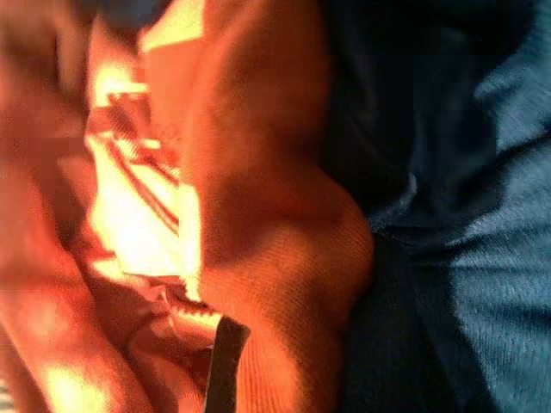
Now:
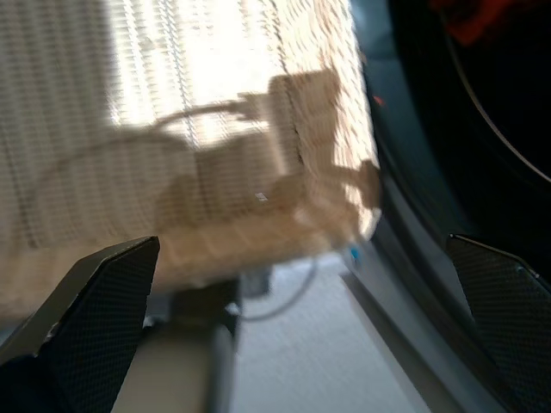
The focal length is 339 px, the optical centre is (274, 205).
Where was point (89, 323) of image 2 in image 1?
on the gripper
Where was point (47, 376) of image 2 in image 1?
on the gripper
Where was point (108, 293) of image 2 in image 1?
on the gripper
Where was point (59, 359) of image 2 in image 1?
on the gripper
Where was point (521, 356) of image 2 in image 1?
on the gripper
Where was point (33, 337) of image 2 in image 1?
on the gripper
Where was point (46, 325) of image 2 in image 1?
on the gripper
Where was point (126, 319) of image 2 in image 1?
on the gripper
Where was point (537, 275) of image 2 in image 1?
on the gripper
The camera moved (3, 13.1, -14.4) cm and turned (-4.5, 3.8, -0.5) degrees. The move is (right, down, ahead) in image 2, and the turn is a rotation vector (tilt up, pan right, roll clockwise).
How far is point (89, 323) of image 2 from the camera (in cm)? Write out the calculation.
In image 1: it moves with the camera, so can't triangulate
Depth ≈ 7.1 cm
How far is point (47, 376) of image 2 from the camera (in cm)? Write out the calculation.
In image 1: it moves with the camera, so can't triangulate
Depth ≈ 6.0 cm
